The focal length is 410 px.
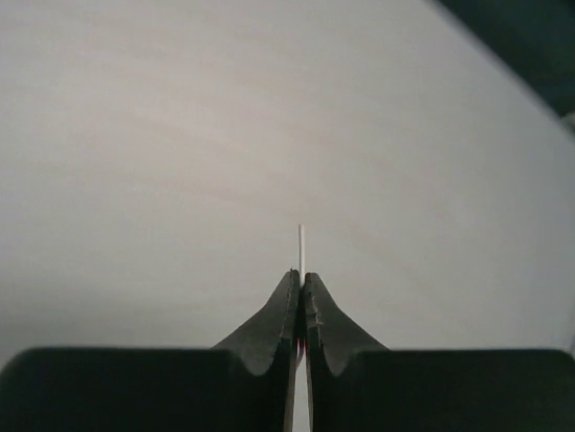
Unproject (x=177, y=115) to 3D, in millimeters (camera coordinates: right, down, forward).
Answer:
(-85, -77, 322)

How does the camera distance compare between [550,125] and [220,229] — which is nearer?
[220,229]

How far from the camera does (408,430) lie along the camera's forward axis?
3.0 centimetres

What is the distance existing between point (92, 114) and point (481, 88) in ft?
1.370

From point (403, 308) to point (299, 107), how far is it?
9.76 inches

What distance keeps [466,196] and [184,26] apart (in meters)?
0.357

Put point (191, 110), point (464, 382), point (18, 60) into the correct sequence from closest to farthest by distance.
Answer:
point (464, 382), point (18, 60), point (191, 110)

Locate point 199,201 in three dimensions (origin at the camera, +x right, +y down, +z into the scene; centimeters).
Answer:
(-7.1, -1.1, 33.5)

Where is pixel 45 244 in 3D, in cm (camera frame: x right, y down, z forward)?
(-16.8, 2.0, 28.9)

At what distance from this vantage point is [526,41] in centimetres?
239.0

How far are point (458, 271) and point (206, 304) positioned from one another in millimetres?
310

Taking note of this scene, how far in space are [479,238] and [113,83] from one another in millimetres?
435

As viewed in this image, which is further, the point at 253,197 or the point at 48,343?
the point at 253,197

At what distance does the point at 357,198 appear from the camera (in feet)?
1.337

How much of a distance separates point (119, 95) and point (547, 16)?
2.932 meters

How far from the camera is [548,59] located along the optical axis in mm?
2467

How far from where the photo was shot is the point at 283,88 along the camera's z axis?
0.360 metres

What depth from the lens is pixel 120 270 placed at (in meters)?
0.312

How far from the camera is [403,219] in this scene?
439mm

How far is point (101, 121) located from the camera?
29.9cm

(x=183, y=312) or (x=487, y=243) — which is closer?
(x=183, y=312)

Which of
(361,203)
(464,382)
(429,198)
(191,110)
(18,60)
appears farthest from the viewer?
(429,198)

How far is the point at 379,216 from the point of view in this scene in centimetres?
42.2
